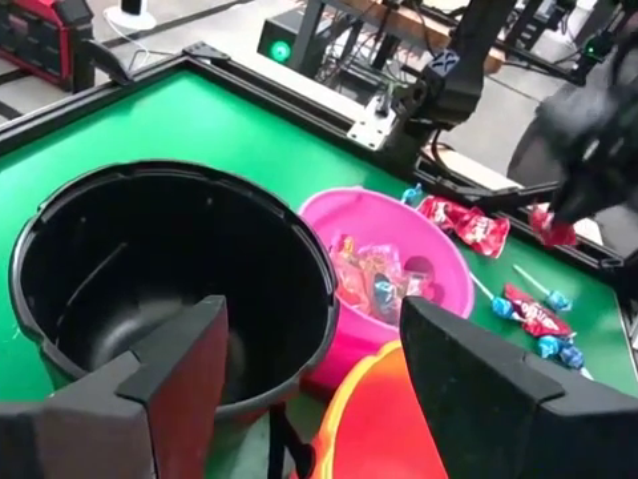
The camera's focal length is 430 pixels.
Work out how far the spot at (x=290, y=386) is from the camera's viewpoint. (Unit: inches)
7.9 in
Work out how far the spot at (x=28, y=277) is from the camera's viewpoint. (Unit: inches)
8.1 in
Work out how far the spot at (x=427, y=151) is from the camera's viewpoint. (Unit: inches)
27.2 in
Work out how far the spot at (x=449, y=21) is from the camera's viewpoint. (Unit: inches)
62.7 in
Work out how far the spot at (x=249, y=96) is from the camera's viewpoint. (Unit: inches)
26.4 in
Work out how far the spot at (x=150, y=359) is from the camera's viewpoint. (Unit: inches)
2.7 in
